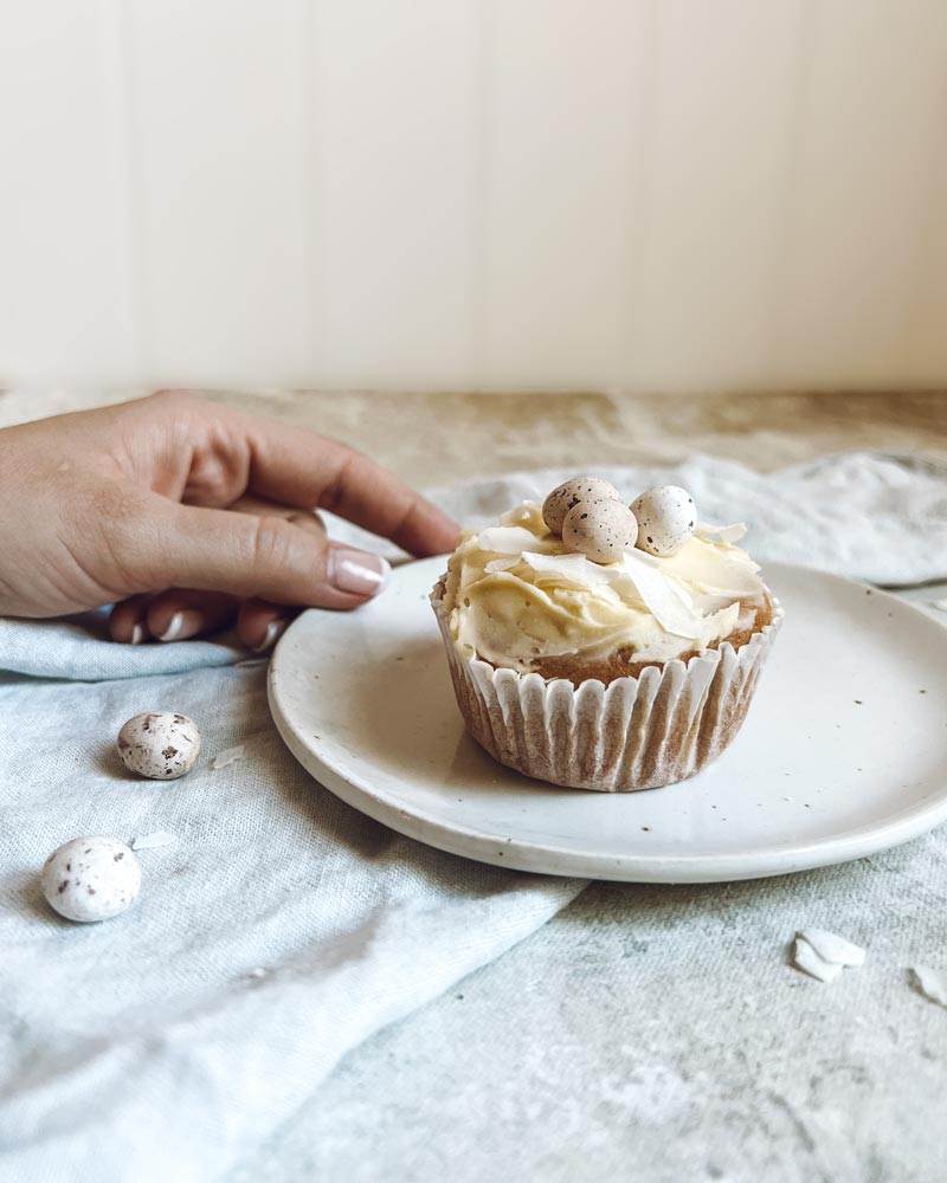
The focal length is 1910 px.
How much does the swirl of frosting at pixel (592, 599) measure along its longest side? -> Roughly 6.8 cm
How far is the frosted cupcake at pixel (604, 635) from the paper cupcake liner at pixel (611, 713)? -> Roughly 1.7 cm
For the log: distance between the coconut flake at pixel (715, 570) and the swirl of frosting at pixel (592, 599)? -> Roughly 3.7 cm
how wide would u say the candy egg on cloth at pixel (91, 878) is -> Roughly 1.6 cm
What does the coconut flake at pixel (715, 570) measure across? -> Roughly 1.0 cm
